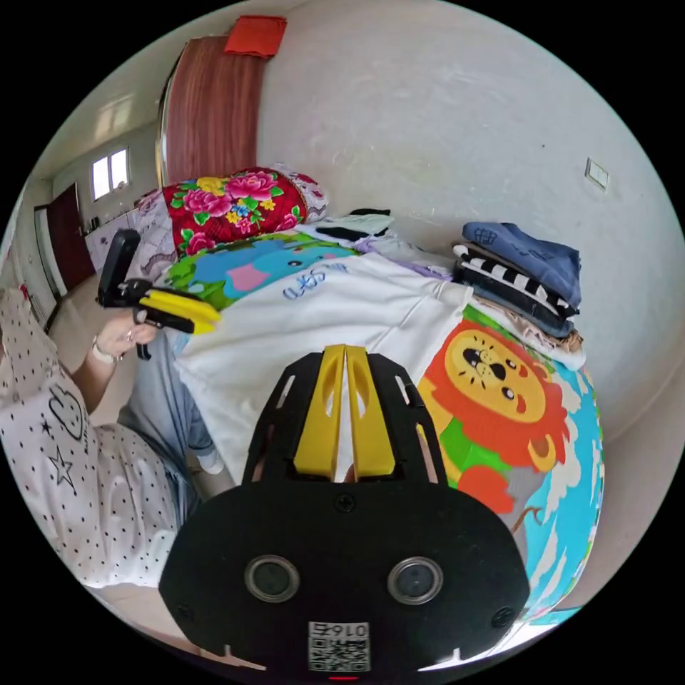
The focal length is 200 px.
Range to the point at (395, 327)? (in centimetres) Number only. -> 42.2
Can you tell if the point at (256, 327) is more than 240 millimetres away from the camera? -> Yes.
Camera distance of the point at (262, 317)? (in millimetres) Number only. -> 399
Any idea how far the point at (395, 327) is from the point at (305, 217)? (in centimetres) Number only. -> 113.7
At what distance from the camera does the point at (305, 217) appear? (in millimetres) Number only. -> 1132
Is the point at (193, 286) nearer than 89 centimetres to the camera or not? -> Yes.
